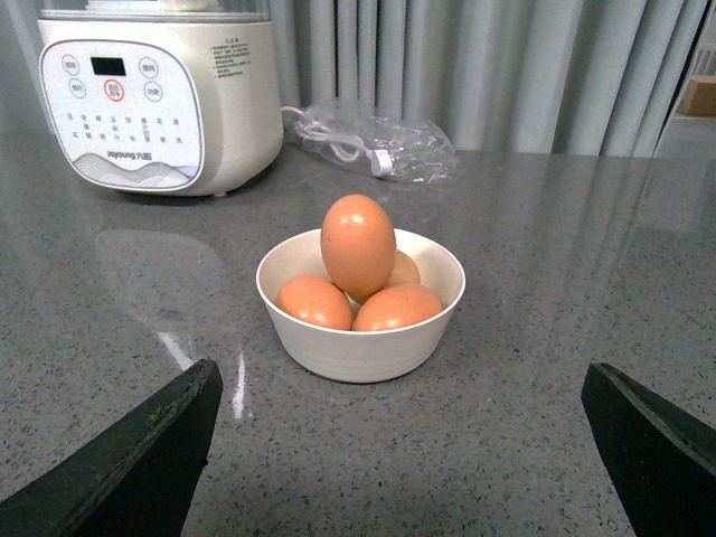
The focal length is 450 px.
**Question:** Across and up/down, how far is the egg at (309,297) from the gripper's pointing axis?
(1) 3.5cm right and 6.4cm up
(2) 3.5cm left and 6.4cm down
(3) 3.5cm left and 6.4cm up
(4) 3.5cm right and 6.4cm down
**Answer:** 2

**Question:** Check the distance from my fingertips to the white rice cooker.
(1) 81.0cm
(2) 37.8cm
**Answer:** 2

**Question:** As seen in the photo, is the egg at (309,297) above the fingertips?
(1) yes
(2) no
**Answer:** 1

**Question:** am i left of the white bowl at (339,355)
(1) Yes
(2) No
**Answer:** 2

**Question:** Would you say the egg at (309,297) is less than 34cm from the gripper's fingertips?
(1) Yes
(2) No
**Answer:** 1

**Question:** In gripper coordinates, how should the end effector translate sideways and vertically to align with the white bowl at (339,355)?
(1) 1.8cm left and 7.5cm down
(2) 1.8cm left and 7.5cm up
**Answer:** 1

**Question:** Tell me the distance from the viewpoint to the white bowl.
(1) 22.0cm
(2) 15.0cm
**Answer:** 1

